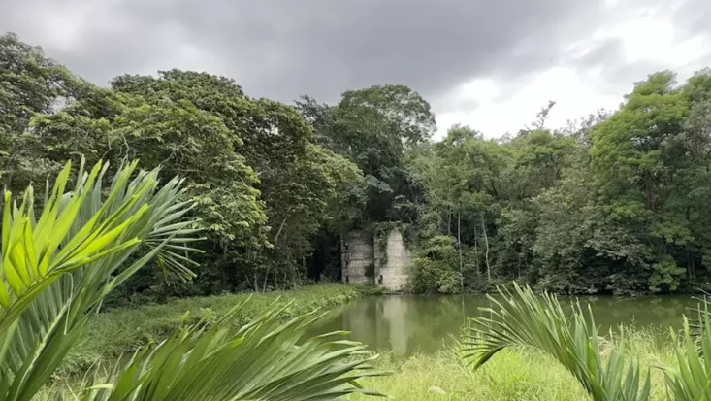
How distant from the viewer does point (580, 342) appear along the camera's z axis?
3.69 ft

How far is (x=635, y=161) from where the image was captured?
9.32 meters

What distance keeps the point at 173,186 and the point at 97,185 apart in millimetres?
261

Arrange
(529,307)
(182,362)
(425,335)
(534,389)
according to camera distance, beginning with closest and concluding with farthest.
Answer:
1. (182,362)
2. (529,307)
3. (534,389)
4. (425,335)

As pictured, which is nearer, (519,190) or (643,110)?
(643,110)

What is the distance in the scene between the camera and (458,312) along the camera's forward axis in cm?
1004

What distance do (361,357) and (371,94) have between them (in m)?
14.5

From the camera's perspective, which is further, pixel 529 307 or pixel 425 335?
pixel 425 335

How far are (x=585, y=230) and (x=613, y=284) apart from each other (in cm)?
163

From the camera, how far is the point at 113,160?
7.40 m

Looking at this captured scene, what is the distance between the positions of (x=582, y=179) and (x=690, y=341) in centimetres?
1173

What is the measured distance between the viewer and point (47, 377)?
0.80 metres

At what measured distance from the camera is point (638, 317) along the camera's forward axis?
7629mm

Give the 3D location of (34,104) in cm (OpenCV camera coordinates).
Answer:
(-467, -139, 682)

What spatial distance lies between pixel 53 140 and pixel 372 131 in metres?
10.2

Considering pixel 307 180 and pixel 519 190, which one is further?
pixel 519 190

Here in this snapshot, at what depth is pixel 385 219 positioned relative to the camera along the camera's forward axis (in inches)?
618

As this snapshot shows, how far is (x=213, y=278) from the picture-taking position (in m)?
12.6

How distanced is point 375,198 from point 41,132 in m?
10.5

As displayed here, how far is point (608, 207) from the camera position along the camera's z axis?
10.2 meters

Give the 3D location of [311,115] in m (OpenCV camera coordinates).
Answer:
(-1.49, -3.07, 15.65)

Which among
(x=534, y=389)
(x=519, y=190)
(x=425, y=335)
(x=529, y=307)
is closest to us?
(x=529, y=307)

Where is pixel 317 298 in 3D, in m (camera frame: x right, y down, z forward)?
(-0.99, 2.72, 11.53)
